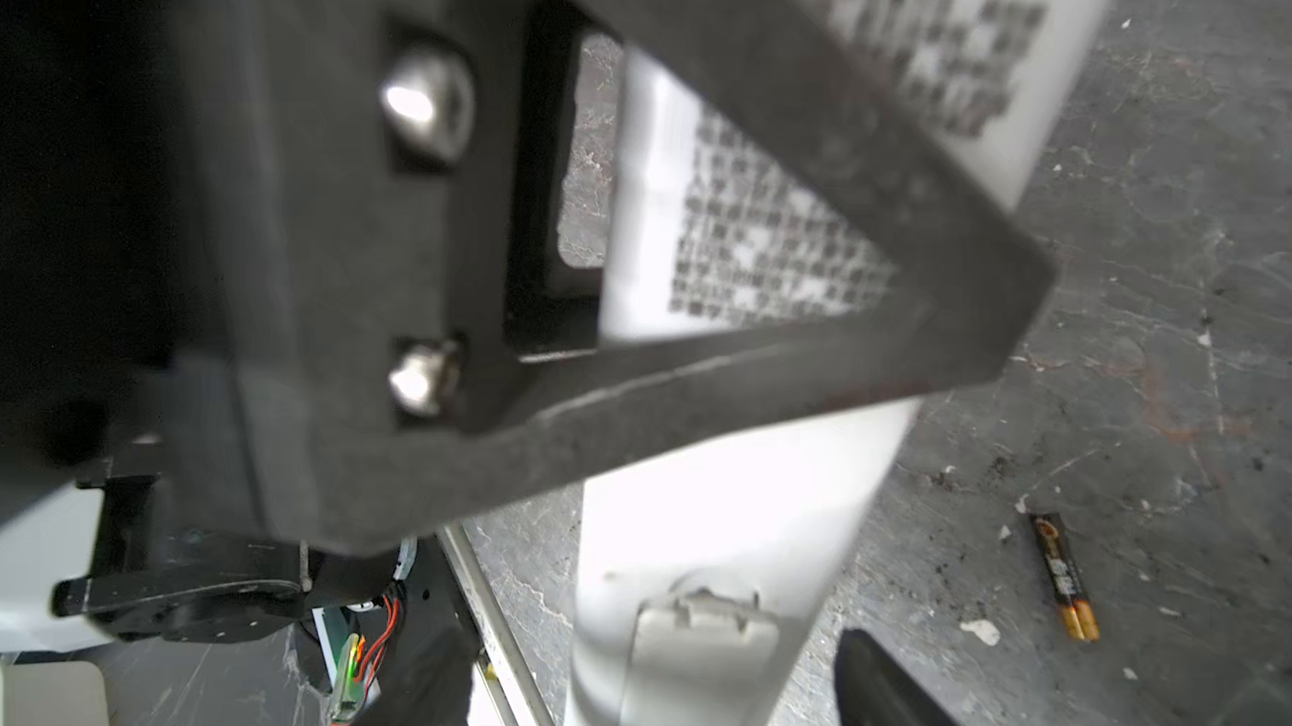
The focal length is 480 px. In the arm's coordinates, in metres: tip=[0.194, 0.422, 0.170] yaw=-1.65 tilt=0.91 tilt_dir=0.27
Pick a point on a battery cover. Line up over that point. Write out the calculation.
Battery cover: at (697, 666)
Where the gripper would land: (650, 650)
Error right in the image ≈ 0.009 m
Error up in the image ≈ -0.002 m
Image right, in the arm's axes = (cos(yaw), sin(yaw)) = (cos(-1.65), sin(-1.65)) = (-0.079, -0.997)
Image up, in the arm's axes = (-sin(yaw), cos(yaw)) = (0.997, -0.079)
Move = error right * image right + error up * image up = 0.009 * (-0.079, -0.997) + (-0.002) * (0.997, -0.079) = (-0.003, -0.009) m
Goal = tip + move = (0.194, 0.422) + (-0.003, -0.009) = (0.191, 0.413) m
Distance to move = sqrt((-0.003)^2 + (-0.009)^2) = 0.009 m
Lined up already (within 0.02 m)? 0.009 < 0.02, so yes
